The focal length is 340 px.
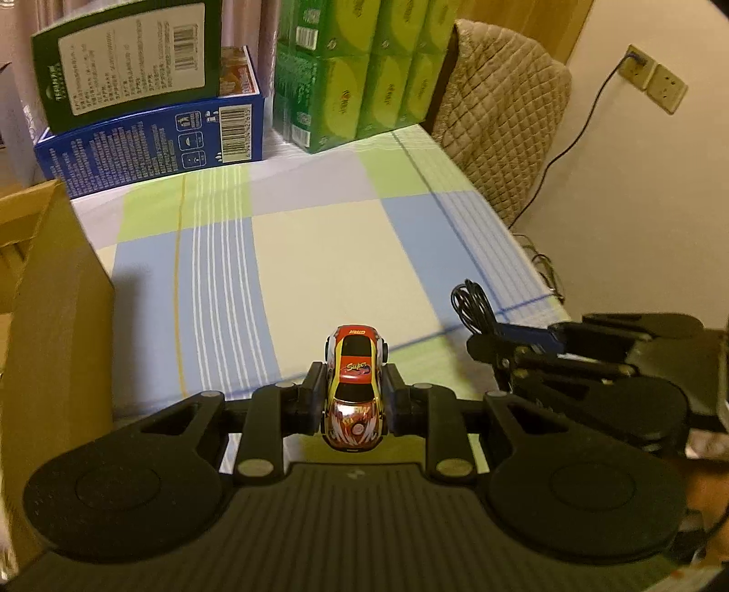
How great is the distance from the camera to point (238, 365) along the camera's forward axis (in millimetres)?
244

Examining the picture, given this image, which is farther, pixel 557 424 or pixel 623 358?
pixel 623 358

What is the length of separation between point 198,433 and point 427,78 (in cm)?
53.9

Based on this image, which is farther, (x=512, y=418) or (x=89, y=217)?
(x=89, y=217)

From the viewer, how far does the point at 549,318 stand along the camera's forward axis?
328 mm

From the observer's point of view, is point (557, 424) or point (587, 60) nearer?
point (557, 424)

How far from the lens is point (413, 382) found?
263 millimetres

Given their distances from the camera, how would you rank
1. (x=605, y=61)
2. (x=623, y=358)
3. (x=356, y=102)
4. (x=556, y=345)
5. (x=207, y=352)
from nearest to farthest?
1. (x=623, y=358)
2. (x=556, y=345)
3. (x=207, y=352)
4. (x=356, y=102)
5. (x=605, y=61)

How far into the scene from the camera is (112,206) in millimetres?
304

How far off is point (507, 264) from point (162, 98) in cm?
41.8

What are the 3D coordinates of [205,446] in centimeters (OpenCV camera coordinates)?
(-3.6, 3.8, 6.9)

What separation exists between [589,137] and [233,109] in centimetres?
79.0

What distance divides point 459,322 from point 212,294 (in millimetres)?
223

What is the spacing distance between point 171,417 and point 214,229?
10.58 inches

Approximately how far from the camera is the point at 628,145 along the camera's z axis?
53.5 cm

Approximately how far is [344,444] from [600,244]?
84.5 centimetres

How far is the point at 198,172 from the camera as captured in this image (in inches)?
13.87

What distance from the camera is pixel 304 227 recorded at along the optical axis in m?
0.34

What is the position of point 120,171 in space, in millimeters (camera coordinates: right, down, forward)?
(-271, -134, 306)

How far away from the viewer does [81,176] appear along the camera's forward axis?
0.928ft

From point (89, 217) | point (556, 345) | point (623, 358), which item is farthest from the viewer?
point (89, 217)

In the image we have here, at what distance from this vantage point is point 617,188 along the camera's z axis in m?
0.60

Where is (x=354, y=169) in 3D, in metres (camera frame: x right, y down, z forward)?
(-0.002, -0.148, 0.405)
